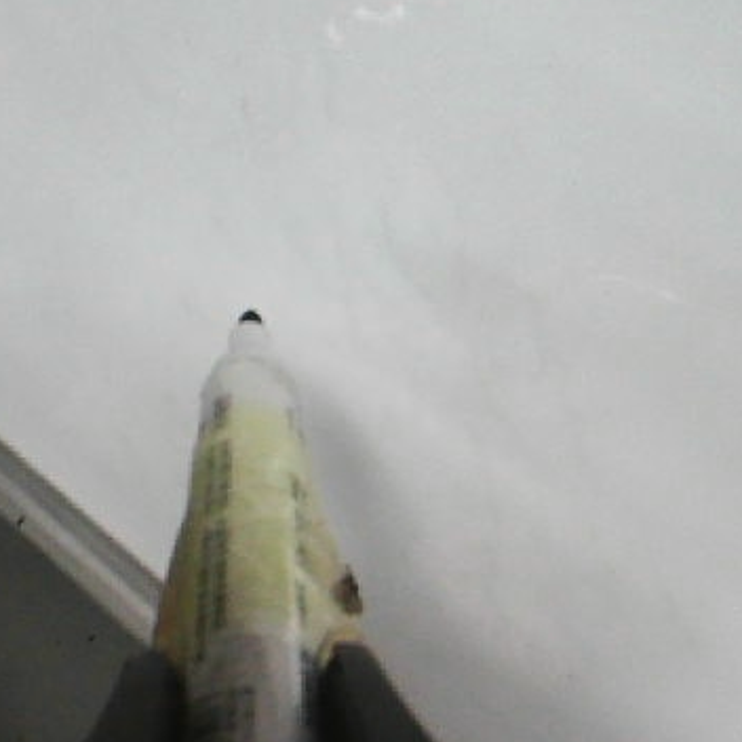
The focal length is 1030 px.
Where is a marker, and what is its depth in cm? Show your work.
Position in the image: (260, 599)
Edges: (157, 643), (334, 643)
Size in the image = 334 - 157 = 177 px
True size ≈ 2.0 cm
Distance = focal length * true size / size in the image = 1030 * 2.0 / 177 = 11.6 cm
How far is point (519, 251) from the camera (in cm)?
20.4
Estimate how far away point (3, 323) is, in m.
0.30
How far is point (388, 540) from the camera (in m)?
0.24
